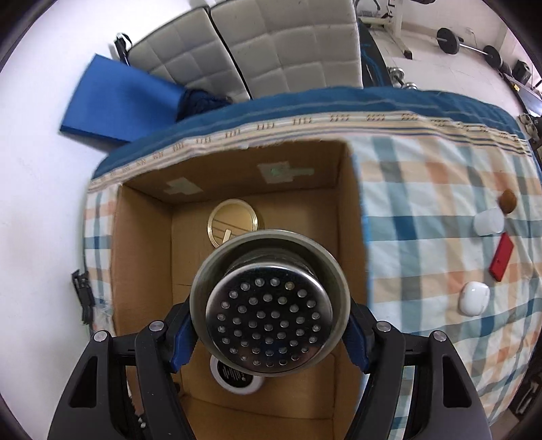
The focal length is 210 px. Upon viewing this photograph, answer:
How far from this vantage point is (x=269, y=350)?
0.254 feet

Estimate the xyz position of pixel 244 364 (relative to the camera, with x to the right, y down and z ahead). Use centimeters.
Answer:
(-1.1, 5.9, 7.8)

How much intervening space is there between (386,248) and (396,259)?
0.019 m

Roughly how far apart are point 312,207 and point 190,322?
0.204 meters

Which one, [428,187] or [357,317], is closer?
[357,317]

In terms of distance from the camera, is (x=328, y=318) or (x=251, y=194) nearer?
(x=328, y=318)

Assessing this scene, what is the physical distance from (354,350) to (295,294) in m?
0.038

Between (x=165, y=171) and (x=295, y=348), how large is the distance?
209mm

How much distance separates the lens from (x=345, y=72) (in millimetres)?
518

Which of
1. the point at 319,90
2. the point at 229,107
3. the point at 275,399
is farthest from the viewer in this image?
the point at 229,107

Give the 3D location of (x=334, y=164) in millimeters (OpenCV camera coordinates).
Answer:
(64, -64, 189)

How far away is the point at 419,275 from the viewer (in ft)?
0.680

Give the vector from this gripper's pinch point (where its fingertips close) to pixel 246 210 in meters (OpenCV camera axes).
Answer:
(-0.027, -0.060, 0.115)

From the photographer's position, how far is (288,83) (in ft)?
1.947

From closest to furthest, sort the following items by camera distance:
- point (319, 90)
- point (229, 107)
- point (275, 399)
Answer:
point (275, 399), point (319, 90), point (229, 107)

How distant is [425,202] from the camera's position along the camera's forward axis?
215 millimetres

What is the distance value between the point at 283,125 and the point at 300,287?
10.51 inches

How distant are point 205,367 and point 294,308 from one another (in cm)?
28.0

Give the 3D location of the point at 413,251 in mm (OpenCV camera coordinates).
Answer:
(179, 27, 214)

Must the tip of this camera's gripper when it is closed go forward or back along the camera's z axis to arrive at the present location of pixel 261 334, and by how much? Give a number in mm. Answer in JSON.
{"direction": "back", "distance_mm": 52}

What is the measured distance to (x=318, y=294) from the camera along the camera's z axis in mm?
75

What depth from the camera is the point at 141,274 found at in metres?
0.233

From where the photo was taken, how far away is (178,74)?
0.602 meters

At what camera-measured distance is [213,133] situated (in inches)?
12.20

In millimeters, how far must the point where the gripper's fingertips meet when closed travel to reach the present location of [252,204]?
163

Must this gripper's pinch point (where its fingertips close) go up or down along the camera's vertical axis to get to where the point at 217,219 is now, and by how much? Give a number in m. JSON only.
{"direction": "up", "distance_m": 0.049}

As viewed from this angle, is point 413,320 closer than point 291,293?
No
